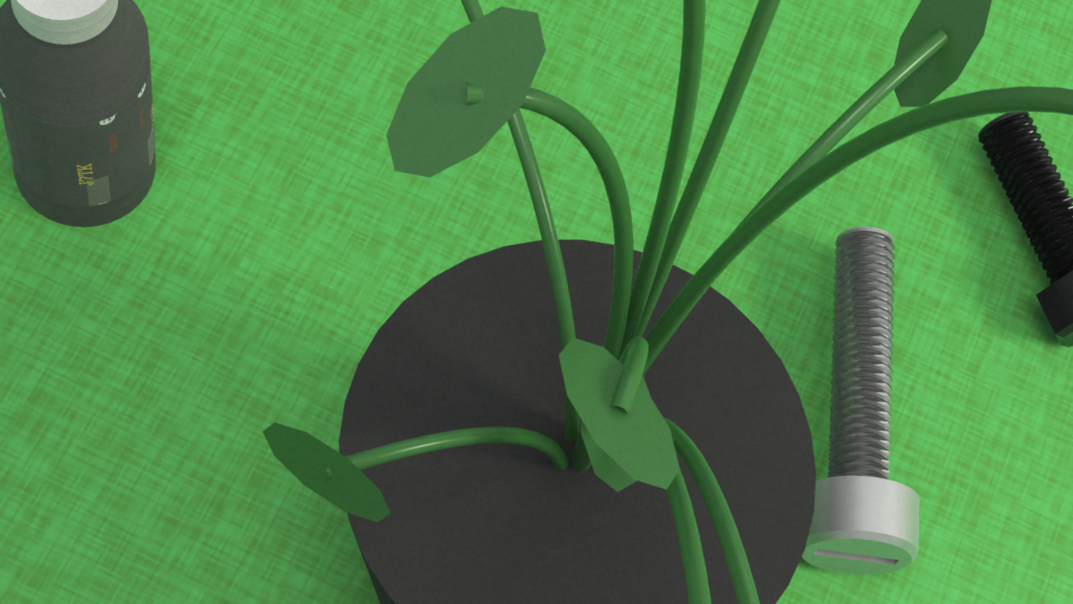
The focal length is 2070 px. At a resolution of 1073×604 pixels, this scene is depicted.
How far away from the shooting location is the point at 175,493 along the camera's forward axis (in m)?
0.64

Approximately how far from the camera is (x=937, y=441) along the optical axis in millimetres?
688

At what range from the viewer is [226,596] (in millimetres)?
632

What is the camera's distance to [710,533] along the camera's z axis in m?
0.54

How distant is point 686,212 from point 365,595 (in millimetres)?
241

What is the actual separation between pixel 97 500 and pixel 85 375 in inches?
1.66

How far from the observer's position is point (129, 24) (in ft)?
1.99

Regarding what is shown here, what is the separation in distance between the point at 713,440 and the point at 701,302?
4.0cm

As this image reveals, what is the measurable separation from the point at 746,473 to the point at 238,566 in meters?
0.17

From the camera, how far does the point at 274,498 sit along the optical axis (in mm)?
647

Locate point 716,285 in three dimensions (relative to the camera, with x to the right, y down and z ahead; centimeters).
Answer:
(6.1, -0.6, 70.0)

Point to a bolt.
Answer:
[1037, 208]

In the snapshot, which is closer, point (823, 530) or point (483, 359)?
point (483, 359)

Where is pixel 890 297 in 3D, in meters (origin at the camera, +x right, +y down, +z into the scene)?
(0.116, -0.002, 0.680)

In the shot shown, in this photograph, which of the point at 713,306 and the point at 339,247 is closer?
the point at 713,306

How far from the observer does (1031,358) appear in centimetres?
70.5

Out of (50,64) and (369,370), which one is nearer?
(369,370)

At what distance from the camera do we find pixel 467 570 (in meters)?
0.53
